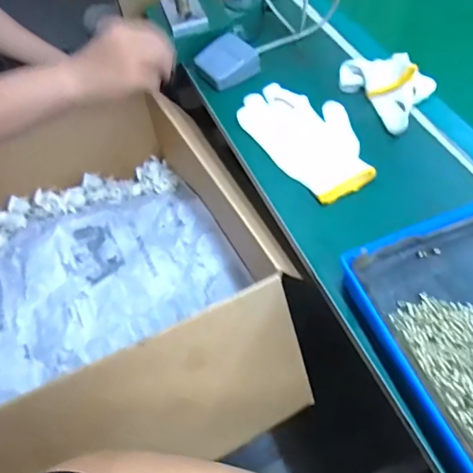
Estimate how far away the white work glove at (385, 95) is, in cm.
62.5
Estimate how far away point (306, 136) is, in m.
0.591
